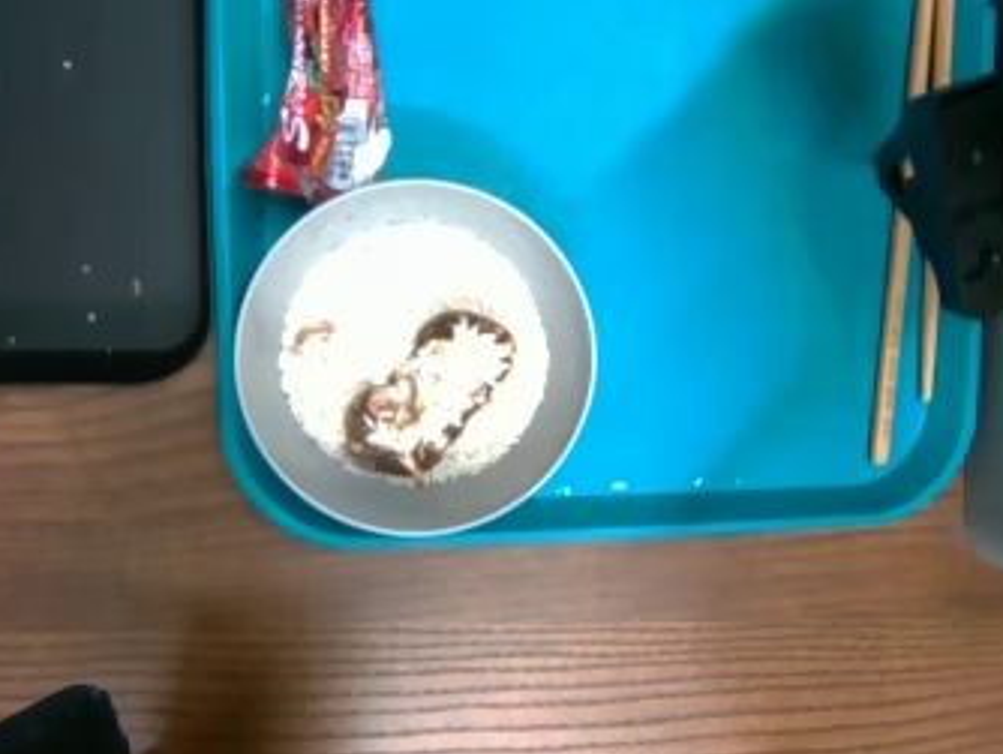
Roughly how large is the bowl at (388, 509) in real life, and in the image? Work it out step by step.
True size: about 12.4 cm
Opposite edges: (235, 358), (596, 358)
Size in the image = 596 - 235 = 361 px
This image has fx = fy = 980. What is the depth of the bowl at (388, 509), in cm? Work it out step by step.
Depth = focal length * true size / size in the image = 980 * 12.4 / 361 = 33.7 cm
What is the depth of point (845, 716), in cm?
42.9
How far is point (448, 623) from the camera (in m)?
0.39
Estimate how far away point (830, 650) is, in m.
0.42
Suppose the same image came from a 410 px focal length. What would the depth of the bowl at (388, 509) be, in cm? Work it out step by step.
Depth = focal length * true size / size in the image = 410 * 12.4 / 361 = 14.1 cm
